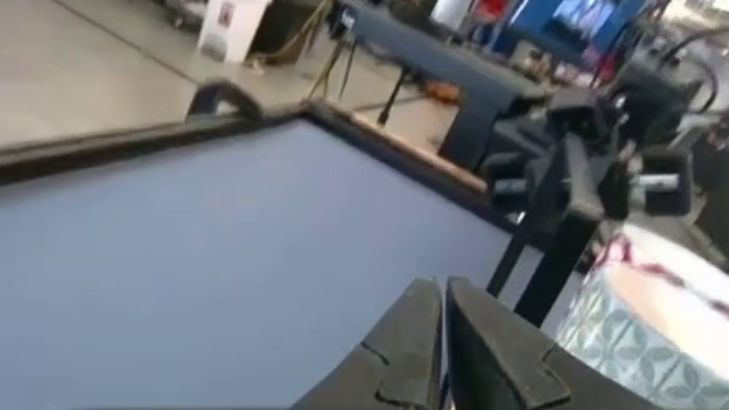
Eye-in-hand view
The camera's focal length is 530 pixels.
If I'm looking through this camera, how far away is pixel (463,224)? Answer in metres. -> 0.65 metres
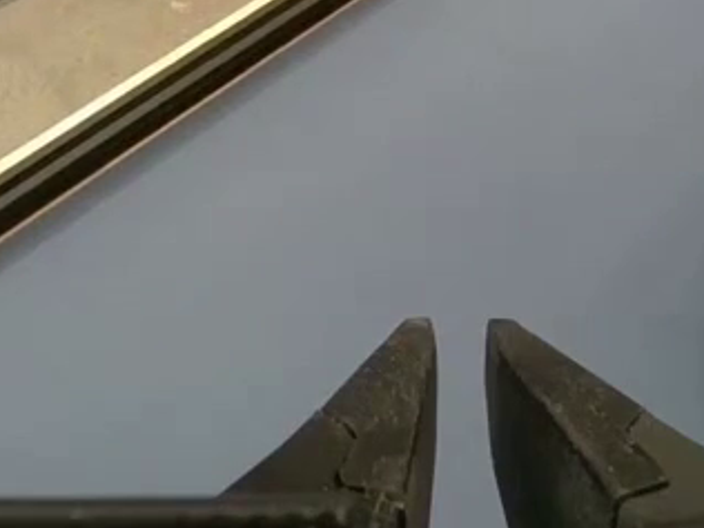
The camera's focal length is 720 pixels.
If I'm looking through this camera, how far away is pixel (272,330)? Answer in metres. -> 0.38 metres
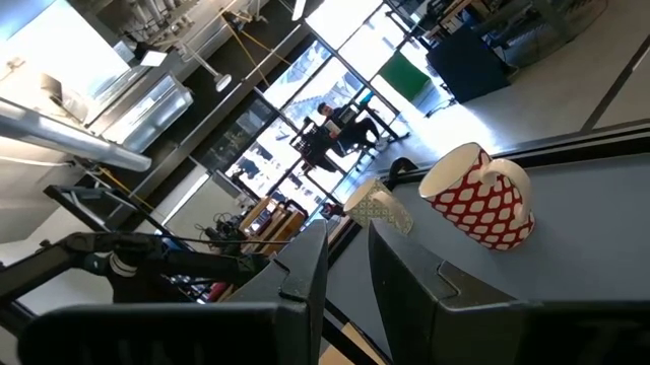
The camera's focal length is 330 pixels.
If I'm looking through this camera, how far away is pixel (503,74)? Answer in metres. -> 2.76 metres
